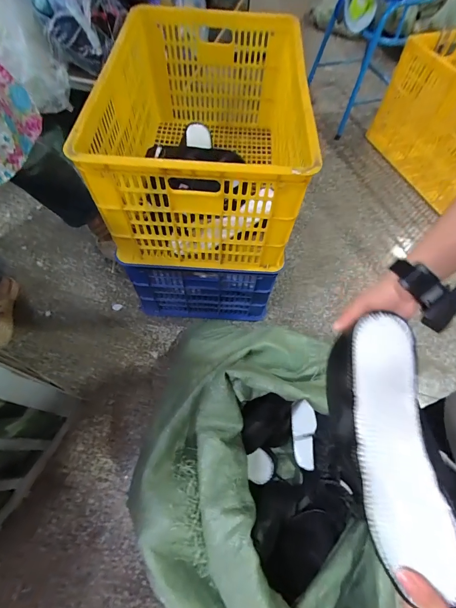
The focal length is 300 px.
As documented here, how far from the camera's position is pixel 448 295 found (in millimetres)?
386

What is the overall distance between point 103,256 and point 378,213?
109.4 cm

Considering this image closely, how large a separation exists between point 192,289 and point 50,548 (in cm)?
68.1

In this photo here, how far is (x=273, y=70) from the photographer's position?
828 millimetres

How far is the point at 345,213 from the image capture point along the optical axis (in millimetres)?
1232

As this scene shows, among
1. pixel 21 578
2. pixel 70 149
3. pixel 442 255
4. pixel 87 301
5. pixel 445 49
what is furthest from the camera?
pixel 445 49

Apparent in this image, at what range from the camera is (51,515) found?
75.3 cm

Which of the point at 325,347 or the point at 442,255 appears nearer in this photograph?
the point at 442,255

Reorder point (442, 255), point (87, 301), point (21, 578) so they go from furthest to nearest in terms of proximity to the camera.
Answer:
point (87, 301) > point (21, 578) > point (442, 255)

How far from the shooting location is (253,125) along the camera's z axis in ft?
3.23

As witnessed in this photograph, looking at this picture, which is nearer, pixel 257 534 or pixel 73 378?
pixel 257 534

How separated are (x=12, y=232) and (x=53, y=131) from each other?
0.65 m

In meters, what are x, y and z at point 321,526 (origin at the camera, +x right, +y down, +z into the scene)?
(0.205, 0.486, 0.699)

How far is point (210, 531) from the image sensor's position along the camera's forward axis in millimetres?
539

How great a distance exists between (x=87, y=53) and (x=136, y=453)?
1.24 meters

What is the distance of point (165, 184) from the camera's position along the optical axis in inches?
20.34

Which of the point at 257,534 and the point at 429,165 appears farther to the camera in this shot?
the point at 429,165

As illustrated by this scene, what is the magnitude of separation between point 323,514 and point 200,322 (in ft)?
1.90

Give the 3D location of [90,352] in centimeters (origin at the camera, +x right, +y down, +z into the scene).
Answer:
(-42.0, 14.3, 93.8)

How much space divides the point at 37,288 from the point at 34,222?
0.33 m

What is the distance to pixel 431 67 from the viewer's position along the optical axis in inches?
44.20

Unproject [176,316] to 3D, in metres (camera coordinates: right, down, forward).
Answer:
(-0.171, 0.038, 1.002)

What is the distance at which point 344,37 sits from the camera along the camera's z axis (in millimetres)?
1971
